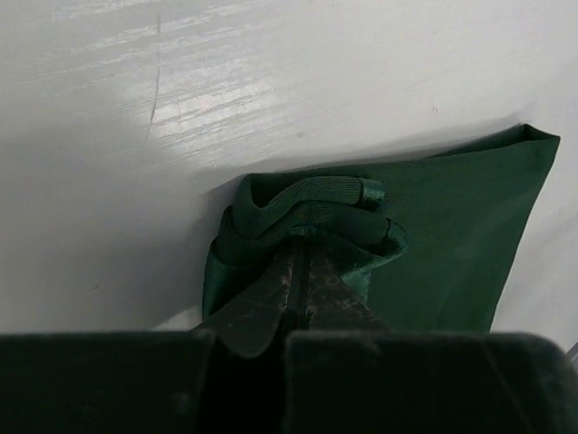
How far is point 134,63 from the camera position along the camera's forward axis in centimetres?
10.1

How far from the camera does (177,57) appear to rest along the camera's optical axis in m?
0.106

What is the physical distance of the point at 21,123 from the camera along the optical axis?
94 mm

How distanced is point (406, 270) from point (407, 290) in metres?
0.012

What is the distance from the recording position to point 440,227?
196mm

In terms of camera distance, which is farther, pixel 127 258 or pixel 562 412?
pixel 127 258

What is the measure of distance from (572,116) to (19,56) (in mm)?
259

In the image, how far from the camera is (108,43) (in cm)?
9.6

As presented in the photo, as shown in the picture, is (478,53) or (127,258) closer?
(127,258)

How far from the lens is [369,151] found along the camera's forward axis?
0.516 ft

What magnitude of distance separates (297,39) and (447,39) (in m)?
0.065

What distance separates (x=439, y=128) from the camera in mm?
174

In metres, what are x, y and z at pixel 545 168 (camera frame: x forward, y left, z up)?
(0.218, -0.127, 0.024)

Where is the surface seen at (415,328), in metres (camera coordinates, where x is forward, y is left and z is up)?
(0.220, -0.061, -0.053)

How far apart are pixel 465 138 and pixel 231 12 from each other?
119mm

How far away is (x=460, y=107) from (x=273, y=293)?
121 mm

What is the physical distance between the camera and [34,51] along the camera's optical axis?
9.0 centimetres

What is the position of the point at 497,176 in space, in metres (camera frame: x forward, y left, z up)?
(0.202, -0.094, 0.018)

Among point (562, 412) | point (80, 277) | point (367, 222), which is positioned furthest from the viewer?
point (367, 222)

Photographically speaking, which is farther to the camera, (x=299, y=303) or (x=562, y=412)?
(x=299, y=303)

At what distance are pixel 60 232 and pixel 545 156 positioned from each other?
0.207m

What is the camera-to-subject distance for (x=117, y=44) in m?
0.098

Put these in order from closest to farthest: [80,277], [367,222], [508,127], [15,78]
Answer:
[15,78] → [80,277] → [367,222] → [508,127]
